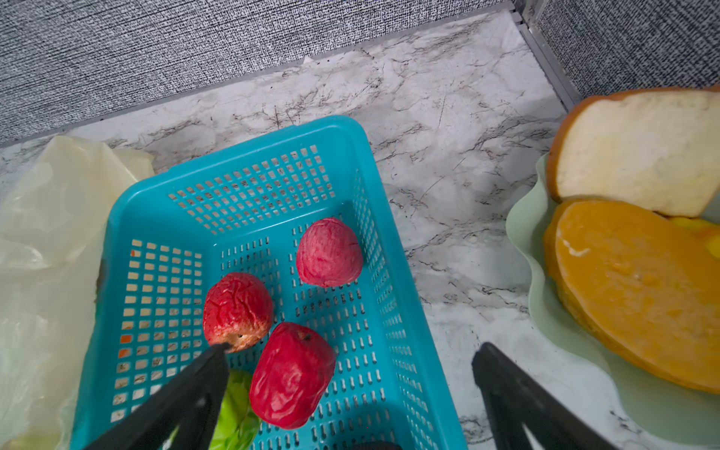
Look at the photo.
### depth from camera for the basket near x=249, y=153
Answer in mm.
250

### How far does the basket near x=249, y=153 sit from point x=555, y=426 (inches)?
10.4

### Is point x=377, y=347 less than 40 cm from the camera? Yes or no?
yes

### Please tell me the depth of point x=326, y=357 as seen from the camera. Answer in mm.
224

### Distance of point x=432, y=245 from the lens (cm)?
28.9

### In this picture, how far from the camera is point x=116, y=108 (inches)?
18.7

